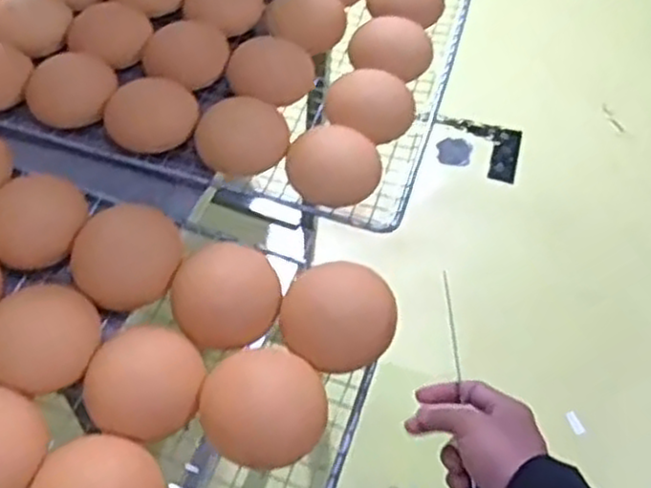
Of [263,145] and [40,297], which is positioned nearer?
[40,297]

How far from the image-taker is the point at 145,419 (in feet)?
1.943

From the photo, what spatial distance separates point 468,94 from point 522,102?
14.9 cm

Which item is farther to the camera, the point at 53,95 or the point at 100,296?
the point at 53,95

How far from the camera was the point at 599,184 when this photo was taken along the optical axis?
6.476ft

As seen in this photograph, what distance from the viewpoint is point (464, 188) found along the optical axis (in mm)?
1955

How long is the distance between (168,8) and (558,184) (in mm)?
1315

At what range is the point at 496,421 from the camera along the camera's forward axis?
53.4 cm

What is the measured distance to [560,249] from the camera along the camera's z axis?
6.144ft

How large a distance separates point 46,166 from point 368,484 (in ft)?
3.001

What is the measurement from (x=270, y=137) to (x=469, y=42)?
5.437 ft

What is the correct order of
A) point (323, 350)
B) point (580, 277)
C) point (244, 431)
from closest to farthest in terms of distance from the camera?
1. point (244, 431)
2. point (323, 350)
3. point (580, 277)

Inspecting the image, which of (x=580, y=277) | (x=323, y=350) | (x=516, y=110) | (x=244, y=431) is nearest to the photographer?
(x=244, y=431)

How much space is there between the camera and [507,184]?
6.329 ft

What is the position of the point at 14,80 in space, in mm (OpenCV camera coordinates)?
(-354, -186, 806)

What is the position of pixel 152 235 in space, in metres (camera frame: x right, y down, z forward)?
(-0.163, -0.008, 0.683)

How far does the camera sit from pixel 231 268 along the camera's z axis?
65.5cm

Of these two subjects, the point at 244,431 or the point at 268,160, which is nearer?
the point at 244,431

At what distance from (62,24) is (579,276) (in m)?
1.412

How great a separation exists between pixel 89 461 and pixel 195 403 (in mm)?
93

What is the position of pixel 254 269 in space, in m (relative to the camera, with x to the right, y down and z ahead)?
(-0.064, 0.023, 0.661)

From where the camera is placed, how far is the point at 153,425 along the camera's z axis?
59.2cm

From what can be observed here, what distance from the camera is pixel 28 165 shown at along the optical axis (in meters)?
0.781
